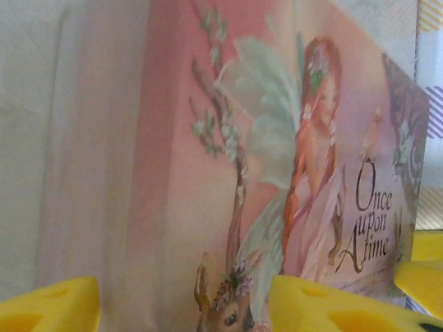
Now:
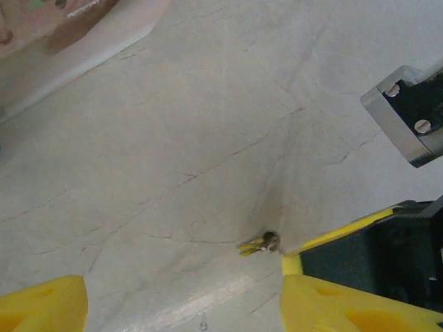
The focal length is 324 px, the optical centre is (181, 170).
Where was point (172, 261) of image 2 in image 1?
out of view
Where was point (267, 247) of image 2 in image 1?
out of view
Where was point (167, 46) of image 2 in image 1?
hidden
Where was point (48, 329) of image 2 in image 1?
on the gripper
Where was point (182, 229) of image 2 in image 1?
out of view
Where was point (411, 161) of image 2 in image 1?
moved
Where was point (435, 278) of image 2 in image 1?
moved
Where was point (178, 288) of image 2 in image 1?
out of view
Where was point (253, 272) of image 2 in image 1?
out of view
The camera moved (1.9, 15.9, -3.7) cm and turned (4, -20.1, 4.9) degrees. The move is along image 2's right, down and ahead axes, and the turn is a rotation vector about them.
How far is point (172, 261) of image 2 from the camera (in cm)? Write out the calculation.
In image 1: out of view, so can't triangulate
Depth ~ 19.3 cm
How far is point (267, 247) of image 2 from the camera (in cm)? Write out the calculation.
In image 1: out of view, so can't triangulate
Depth ~ 21.8 cm
